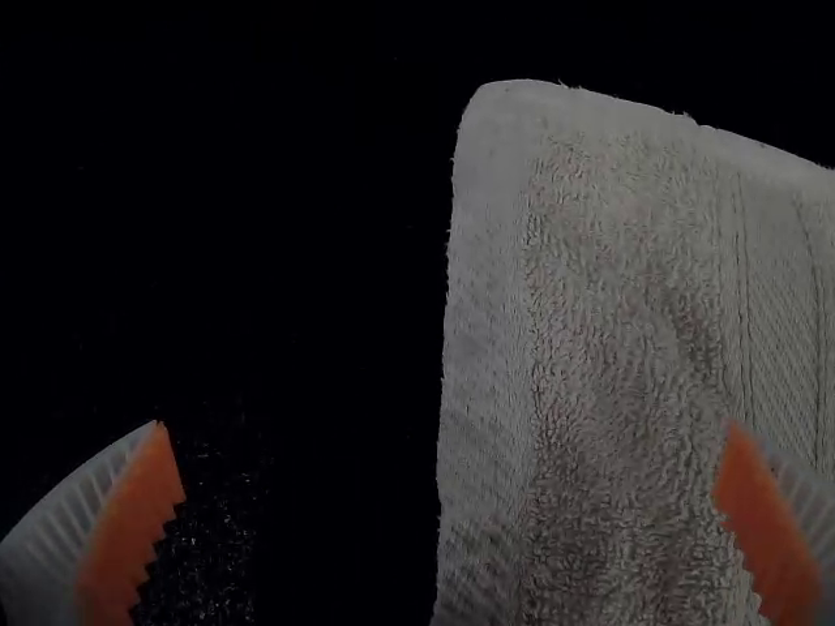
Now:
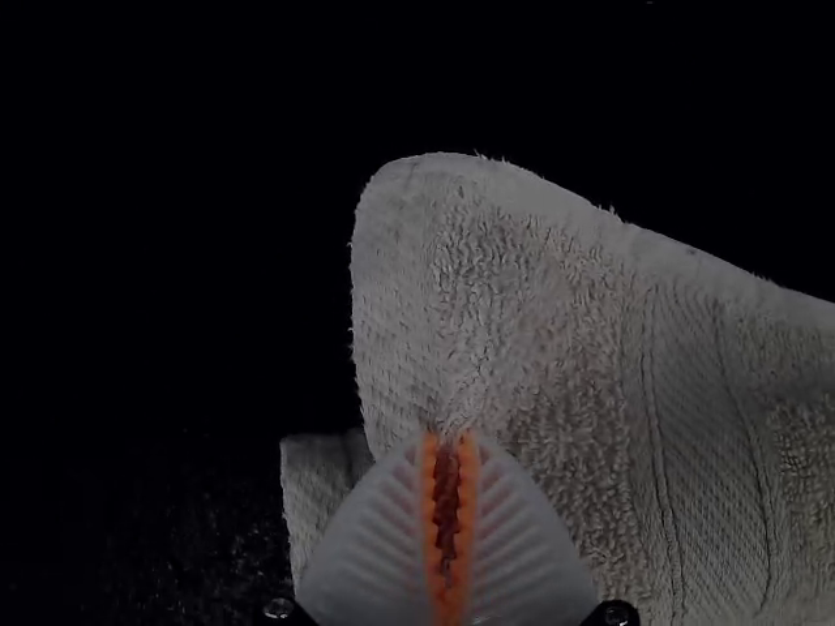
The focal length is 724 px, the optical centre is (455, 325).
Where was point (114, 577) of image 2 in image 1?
out of view
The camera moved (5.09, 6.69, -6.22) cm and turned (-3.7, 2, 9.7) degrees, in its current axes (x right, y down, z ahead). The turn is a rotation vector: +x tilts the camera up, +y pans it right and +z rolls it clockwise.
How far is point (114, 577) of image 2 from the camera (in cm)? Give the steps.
In image 1: out of view, so can't triangulate
Depth ~ 17.9 cm
